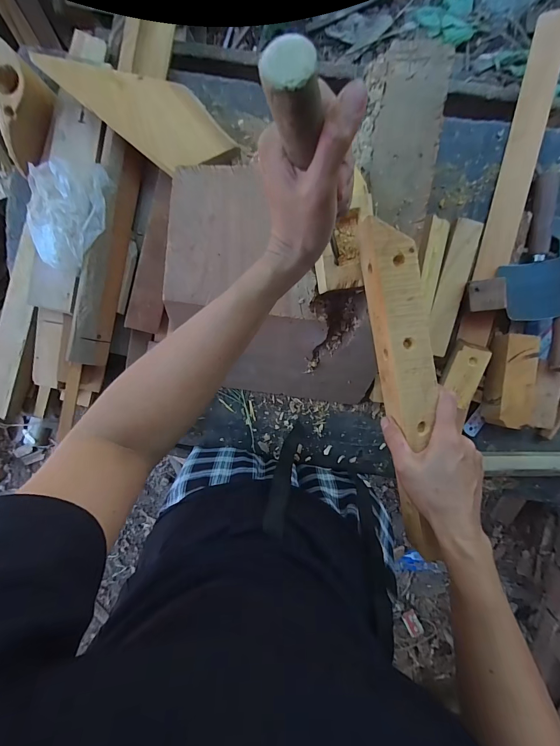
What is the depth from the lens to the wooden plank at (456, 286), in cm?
55.4
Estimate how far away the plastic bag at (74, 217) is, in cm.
48.5
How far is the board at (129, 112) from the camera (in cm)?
49.3
